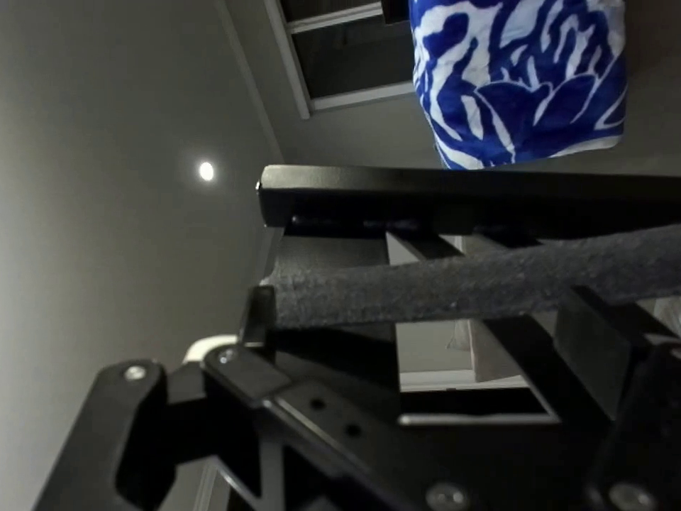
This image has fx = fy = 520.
Which one's nearer, the surface at [533, 281] or the surface at [652, 81]? Tell me briefly.
Going with the surface at [533, 281].

Judge whether the strap at [504, 284] lies more than 0.3 m away from the camera.
No

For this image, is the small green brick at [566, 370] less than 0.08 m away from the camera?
I can't see the small green brick here.

How long would a straight line from the surface at [33, 449] to the surface at [203, 104] be? Tell me briefly.
Just about 2.6 m.

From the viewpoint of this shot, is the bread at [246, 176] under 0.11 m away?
I don't see the bread anywhere in the frame.

